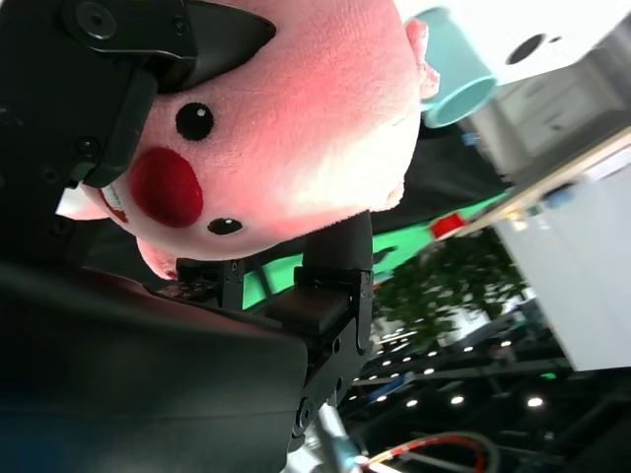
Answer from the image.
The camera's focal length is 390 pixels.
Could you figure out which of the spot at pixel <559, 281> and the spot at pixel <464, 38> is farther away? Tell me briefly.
Farther: the spot at pixel <559, 281>
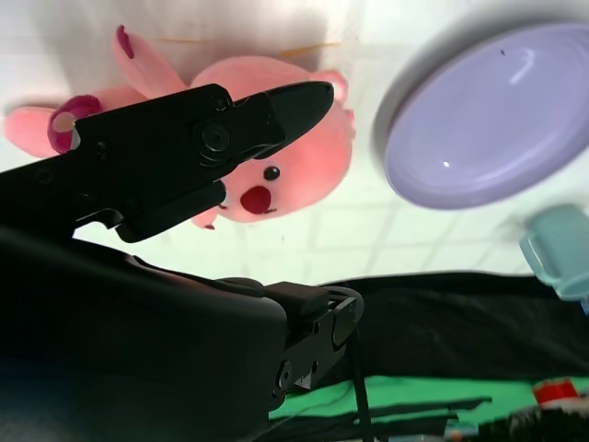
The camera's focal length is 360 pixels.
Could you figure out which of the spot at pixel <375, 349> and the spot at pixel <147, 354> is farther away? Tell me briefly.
Farther: the spot at pixel <375, 349>
